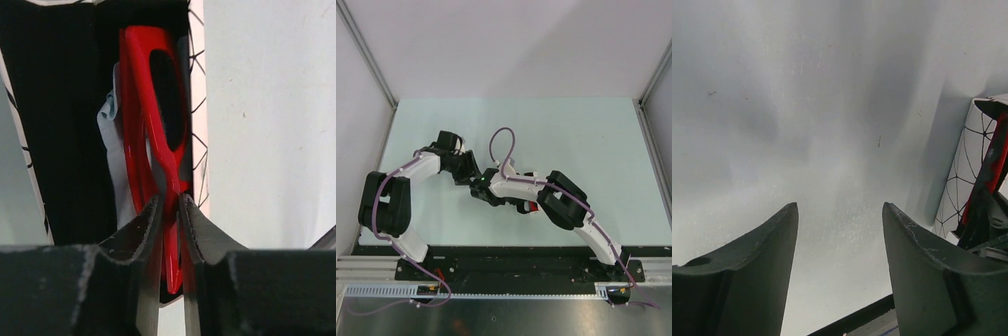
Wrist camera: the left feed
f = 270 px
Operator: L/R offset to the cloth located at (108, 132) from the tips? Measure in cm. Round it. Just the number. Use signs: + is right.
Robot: -3
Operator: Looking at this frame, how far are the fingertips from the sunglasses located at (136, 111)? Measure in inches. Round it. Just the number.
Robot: 2
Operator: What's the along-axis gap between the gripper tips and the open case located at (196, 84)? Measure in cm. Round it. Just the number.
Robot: 4
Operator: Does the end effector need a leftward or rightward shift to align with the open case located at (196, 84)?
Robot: right
